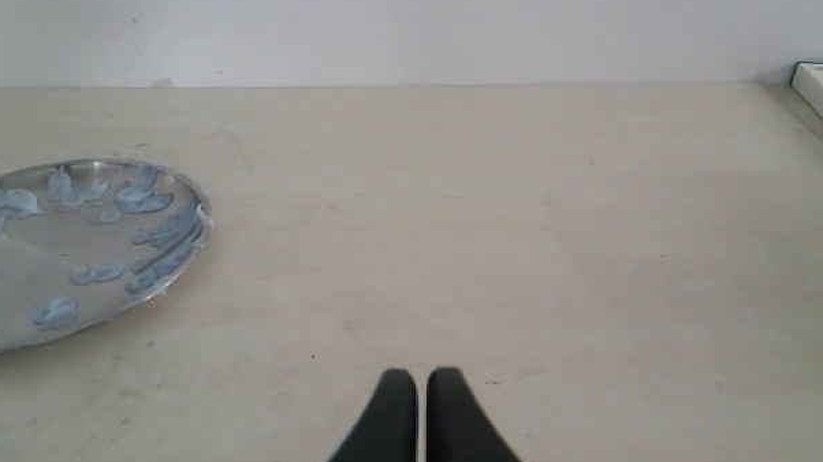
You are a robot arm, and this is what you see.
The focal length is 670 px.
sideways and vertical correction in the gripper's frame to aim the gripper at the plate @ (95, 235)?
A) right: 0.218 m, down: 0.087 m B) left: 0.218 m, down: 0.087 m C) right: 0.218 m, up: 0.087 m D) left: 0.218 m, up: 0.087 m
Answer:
B
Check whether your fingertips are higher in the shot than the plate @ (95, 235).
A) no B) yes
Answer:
A
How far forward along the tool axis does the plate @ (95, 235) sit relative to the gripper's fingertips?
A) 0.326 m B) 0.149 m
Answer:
A
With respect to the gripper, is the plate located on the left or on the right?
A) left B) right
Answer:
A
